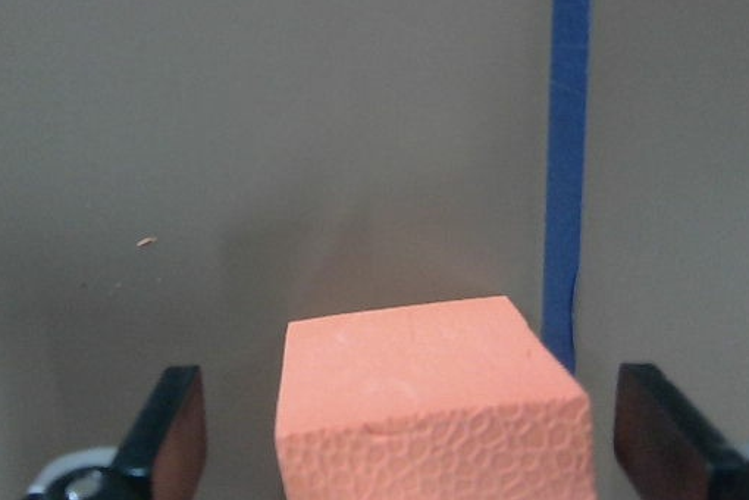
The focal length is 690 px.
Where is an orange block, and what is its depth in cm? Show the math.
Position in the image: (432, 431)
Endpoints: (278, 454), (589, 430)
Apparent span = √((589 - 278)² + (454 - 430)²) = 312 px
Actual span ≈ 5.7 cm
Depth = focal length · actual span / apparent span = 690 · 5.7 / 312 = 12.6 cm
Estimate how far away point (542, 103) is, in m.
0.18
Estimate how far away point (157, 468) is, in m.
0.11
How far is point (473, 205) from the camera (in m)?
0.18
